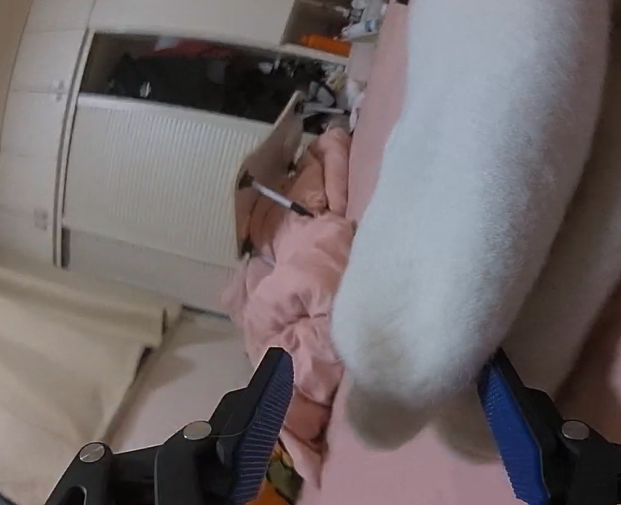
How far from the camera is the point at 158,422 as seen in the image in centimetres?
115.5

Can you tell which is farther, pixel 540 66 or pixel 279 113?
pixel 279 113

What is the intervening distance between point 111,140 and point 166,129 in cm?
30.2

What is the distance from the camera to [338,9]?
4.924 ft

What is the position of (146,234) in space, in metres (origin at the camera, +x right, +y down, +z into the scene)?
(-0.796, -0.088, 1.719)

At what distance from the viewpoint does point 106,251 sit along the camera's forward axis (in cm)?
175.3

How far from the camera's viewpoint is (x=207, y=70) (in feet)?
5.147

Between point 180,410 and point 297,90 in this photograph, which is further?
point 297,90

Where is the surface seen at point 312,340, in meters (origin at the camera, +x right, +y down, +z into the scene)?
(0.000, 0.136, 0.581)

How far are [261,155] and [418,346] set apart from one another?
3.573 feet

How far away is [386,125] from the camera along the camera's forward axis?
2.210ft

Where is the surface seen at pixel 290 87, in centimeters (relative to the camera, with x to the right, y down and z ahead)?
(-11.0, -71.8, 157.0)

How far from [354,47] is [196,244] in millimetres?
1115

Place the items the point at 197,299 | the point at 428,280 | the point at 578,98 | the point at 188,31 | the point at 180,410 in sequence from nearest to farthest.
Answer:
the point at 578,98, the point at 428,280, the point at 180,410, the point at 188,31, the point at 197,299

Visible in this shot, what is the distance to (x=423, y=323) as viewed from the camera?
4.22 inches

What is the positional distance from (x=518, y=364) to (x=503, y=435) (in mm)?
31

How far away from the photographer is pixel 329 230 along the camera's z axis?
0.699 meters

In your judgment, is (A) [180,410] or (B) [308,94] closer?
(A) [180,410]

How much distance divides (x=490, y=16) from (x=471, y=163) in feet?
0.160

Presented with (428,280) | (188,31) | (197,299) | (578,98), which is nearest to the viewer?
(578,98)

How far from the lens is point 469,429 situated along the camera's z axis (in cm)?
11.2

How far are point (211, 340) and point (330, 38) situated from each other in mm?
1451

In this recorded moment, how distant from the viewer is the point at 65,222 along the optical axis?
1711 millimetres
